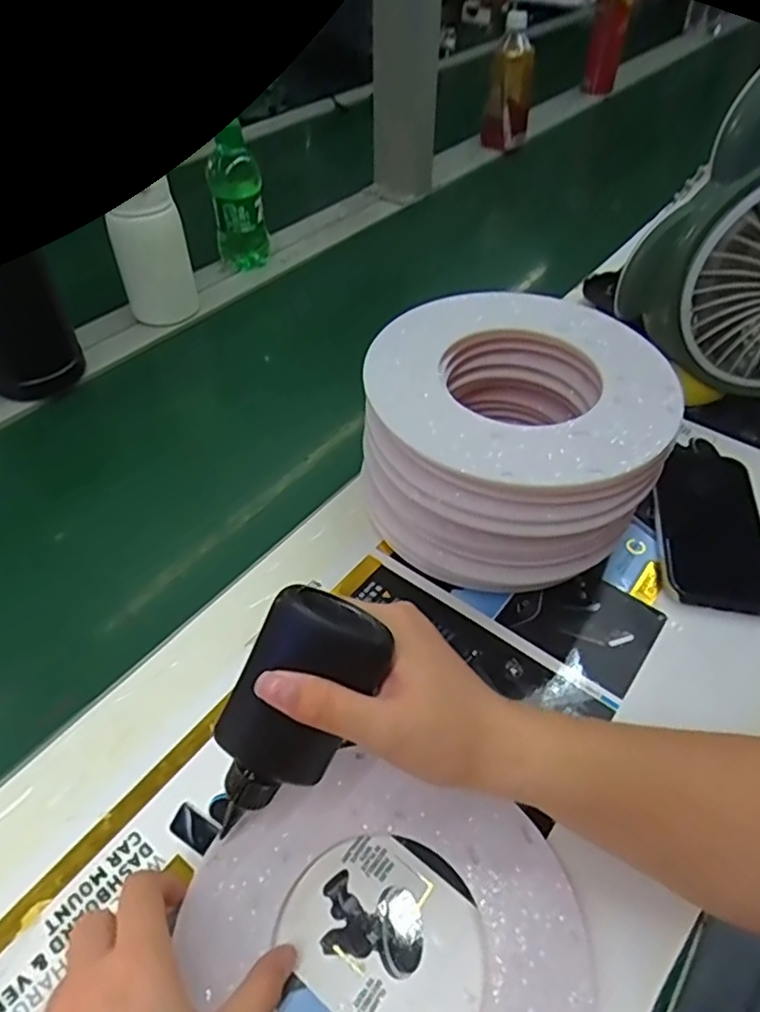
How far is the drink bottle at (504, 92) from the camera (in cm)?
113.7
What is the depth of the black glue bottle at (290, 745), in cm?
29.4
